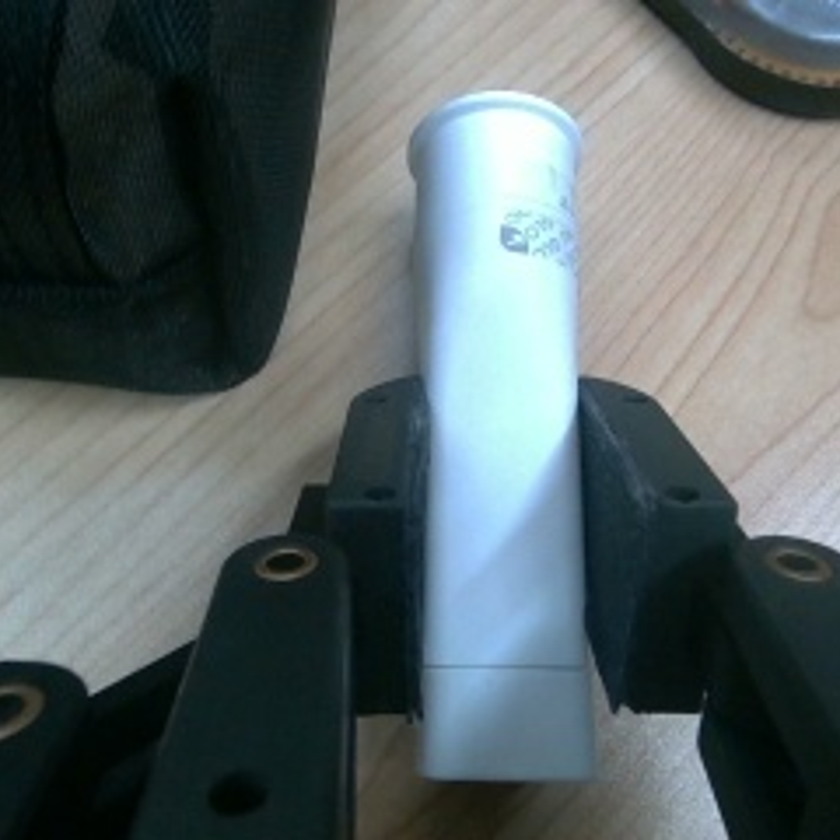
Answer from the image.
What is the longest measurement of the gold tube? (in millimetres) This image doesn't seem to have a gold tube in it.
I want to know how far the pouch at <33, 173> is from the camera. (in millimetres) It's 73 millimeters away.
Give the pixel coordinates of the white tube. <498, 435>
